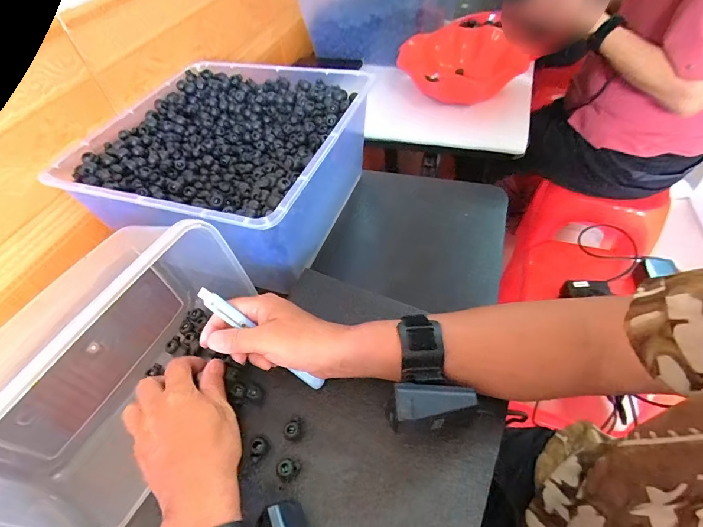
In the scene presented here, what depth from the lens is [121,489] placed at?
1.150 feet

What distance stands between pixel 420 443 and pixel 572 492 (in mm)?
192

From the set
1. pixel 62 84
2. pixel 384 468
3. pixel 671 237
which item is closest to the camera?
pixel 384 468

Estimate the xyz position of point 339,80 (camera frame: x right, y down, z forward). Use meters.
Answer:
(-0.015, -0.245, 0.502)

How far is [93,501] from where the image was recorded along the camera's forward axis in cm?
33.3

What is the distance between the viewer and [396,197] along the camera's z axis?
0.543 m

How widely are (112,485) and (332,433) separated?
0.694 feet

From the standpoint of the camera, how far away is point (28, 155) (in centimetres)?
40.0

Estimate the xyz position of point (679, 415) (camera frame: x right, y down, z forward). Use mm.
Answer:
(219, 101, 250)

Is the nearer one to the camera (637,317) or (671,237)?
(637,317)

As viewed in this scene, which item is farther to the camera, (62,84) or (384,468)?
(62,84)

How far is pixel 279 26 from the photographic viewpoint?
0.827 m

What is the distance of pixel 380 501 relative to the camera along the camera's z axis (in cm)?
29.8

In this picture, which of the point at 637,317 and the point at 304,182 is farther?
the point at 304,182

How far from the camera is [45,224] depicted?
0.428 meters

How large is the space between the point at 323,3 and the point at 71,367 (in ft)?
2.552

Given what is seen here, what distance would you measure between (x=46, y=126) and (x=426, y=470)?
1.700 feet

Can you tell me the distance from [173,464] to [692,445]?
35.4 cm

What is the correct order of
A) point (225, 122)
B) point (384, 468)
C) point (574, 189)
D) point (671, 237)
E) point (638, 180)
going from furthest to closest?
point (671, 237)
point (574, 189)
point (638, 180)
point (225, 122)
point (384, 468)

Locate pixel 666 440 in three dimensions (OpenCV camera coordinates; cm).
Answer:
(22.1, 12.4, 26.3)

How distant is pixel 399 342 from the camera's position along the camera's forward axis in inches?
12.47

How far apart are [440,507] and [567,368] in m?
0.148

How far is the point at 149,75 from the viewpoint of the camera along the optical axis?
0.525 metres
